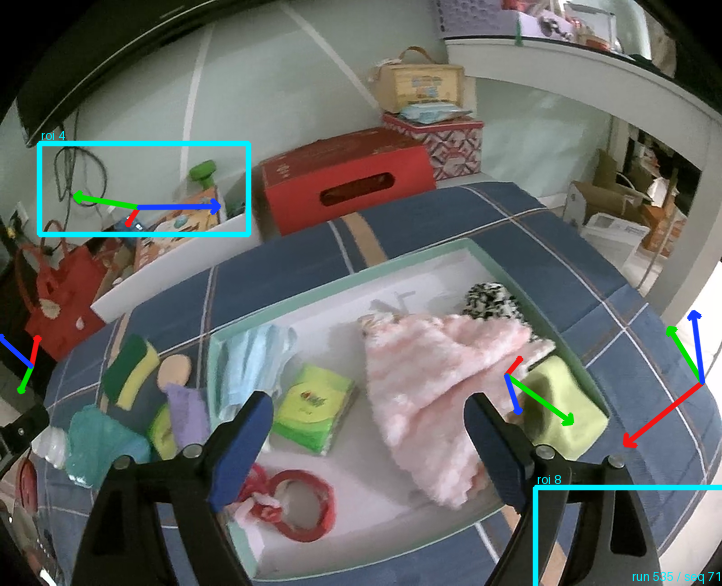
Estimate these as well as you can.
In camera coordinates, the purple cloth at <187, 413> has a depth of 193 mm.
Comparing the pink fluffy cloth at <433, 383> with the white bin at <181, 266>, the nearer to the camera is the pink fluffy cloth.
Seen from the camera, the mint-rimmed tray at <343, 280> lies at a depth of 269 mm.
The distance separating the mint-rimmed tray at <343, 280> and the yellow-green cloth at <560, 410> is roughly 216 mm.
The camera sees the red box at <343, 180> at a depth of 474 mm.
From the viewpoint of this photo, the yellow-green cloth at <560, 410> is 129 mm away.
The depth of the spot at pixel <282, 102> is 509 mm.
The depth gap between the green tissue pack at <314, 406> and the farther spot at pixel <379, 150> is 284 mm.
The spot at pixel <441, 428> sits 159 mm from the camera.
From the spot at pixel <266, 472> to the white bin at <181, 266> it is 395 mm.
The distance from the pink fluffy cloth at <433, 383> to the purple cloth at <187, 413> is 201 mm.
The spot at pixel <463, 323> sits 201 mm from the camera.
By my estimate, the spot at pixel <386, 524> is 158 mm from the camera.
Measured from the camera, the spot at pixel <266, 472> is 192 mm away.
